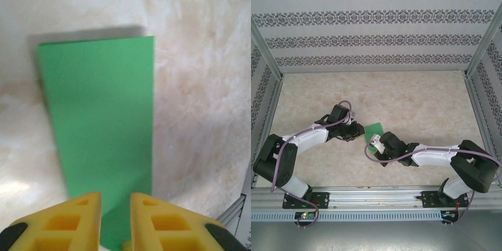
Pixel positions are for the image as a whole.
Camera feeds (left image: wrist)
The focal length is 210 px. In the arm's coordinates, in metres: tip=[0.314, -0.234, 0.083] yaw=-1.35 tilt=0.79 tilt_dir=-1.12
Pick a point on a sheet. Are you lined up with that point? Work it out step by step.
Sheet: pixel (102, 115)
Spot straight below the gripper: (45, 156)
Gap right in the picture ~ 0.042 m
Gap up in the picture ~ 0.024 m
Picture right, in the arm's axes = (cos(yaw), sin(yaw)) = (cos(-1.35), sin(-1.35)) = (0.219, -0.976)
Picture up, in the arm's axes = (-sin(yaw), cos(yaw)) = (0.976, 0.219)
Move = gap right * picture right + gap up * picture up = 0.042 * (0.219, -0.976) + 0.024 * (0.976, 0.219) = (0.033, -0.036) m
Target = tip + move = (0.314, -0.234) + (0.033, -0.036) = (0.347, -0.270) m
Distance to move = sqrt(0.033**2 + (-0.036)**2) = 0.049 m
Lined up (within 0.02 m)? 0.049 >= 0.02, so no
